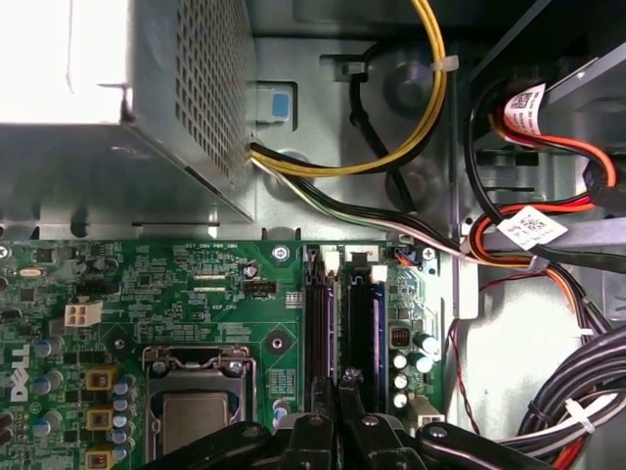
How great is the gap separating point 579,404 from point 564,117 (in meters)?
0.11

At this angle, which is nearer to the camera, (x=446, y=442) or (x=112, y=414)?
(x=446, y=442)

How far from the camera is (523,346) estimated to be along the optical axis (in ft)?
0.68

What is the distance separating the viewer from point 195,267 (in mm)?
187

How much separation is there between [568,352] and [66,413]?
259 millimetres

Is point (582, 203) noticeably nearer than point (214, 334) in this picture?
Yes

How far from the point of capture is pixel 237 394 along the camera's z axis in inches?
7.12

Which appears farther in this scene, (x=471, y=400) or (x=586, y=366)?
(x=471, y=400)

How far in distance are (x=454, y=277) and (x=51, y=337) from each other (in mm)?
200

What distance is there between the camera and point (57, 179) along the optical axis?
0.09m

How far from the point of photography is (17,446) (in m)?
0.18

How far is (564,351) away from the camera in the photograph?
21.0cm

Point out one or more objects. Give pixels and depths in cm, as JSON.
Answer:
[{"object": "green motherboard", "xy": [176, 293], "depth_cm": 18.6}, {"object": "grey power-supply box", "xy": [109, 148], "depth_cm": 5.9}]

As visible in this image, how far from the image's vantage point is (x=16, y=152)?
6.1cm

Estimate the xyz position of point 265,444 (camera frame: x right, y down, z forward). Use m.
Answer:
(-0.011, 0.047, 0.089)

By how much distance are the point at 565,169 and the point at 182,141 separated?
20.6 cm

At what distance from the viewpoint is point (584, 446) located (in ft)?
0.45

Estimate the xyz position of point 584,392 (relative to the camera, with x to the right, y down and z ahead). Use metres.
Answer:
(0.101, 0.056, 0.141)
